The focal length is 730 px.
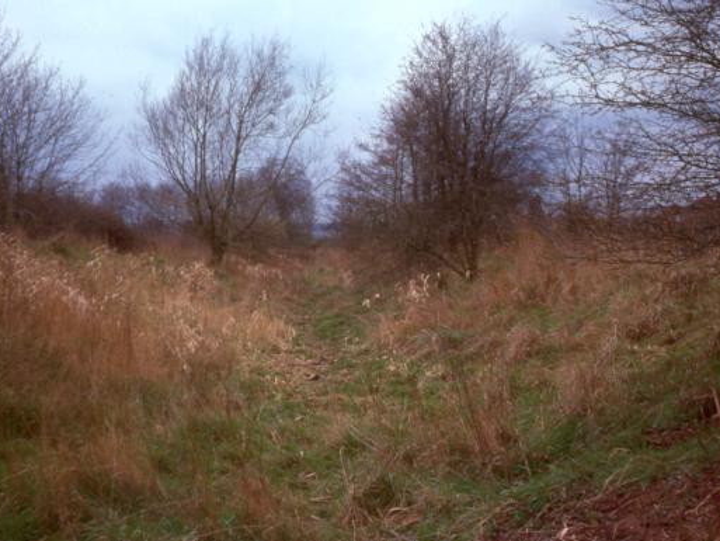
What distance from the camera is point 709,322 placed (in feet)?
21.4

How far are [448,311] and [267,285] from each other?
8813 mm

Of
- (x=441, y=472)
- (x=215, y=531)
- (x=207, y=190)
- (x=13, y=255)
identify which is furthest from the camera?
(x=207, y=190)

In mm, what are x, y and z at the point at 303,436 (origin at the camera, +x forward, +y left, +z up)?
(5995, 460, -1355)

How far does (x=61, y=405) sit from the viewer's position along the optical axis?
551 cm

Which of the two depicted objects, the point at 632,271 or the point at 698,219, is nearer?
the point at 698,219

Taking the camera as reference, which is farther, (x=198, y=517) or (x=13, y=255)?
(x=13, y=255)

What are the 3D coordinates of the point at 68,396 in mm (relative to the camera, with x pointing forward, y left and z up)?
(5701, 2288, -990)

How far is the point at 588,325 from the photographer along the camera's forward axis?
25.6 feet

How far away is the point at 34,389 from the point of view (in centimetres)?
559

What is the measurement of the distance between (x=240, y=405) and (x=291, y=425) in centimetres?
58

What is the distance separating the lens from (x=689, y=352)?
5.96 m

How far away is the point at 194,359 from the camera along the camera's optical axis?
773cm

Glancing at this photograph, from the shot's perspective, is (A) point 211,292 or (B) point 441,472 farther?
(A) point 211,292

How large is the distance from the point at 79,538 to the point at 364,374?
4380 mm

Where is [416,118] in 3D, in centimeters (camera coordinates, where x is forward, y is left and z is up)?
(1513, -115, 312)

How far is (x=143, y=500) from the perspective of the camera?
453cm

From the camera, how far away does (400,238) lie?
15.1 m

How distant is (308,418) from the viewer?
6.53 metres

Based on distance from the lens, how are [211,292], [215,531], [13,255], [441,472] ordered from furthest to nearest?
[211,292] > [13,255] > [441,472] > [215,531]

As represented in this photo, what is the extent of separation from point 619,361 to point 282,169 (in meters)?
17.5

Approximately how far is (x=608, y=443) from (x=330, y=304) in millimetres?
11566

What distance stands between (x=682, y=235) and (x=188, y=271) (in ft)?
36.8
